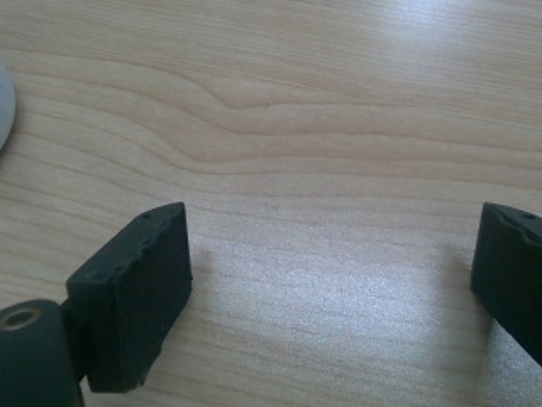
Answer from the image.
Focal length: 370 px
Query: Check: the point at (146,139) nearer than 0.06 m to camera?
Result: nope
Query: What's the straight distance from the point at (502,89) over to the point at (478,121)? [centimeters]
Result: roughly 2.0 cm
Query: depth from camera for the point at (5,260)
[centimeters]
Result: It's roughly 11.4 cm from the lens.
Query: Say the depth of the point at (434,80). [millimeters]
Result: Around 136 mm.
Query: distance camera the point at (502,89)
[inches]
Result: 5.2 in or so.
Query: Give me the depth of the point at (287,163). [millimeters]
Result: The depth is 124 mm.
